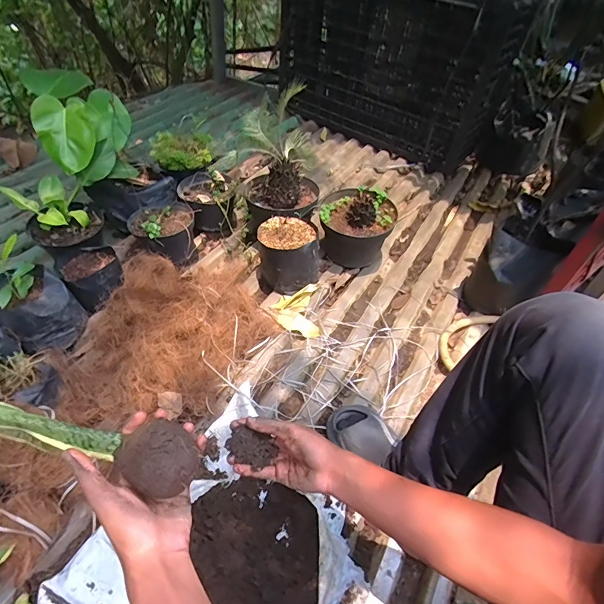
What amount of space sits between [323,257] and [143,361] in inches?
22.76

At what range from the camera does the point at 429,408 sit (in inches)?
21.73

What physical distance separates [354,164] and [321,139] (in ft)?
0.912

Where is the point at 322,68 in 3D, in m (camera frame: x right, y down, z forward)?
(0.094, -1.070, 1.706)

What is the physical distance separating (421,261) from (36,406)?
1009mm

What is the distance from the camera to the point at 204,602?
31.8 centimetres

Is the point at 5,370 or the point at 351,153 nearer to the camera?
the point at 5,370

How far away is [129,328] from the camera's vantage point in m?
0.781

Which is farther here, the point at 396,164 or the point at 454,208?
the point at 396,164

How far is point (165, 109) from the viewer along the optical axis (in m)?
1.709

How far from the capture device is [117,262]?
918 millimetres

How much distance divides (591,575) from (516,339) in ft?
0.674

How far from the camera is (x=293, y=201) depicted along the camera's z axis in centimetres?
104.5

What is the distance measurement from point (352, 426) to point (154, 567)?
0.460 metres

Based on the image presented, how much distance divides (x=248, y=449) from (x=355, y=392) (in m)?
0.392

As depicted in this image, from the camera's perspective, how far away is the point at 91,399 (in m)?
0.739

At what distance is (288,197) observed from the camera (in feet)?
3.403

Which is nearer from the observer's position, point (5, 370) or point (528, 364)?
point (528, 364)

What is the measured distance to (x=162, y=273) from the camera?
94.1 cm

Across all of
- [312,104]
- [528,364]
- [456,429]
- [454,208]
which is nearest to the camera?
[528,364]

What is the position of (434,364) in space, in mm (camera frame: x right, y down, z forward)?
(311, 145, 872)

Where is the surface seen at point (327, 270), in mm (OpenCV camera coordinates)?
(74, -92, 1099)

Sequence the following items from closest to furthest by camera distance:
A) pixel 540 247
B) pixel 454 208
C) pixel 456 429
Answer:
pixel 456 429, pixel 540 247, pixel 454 208
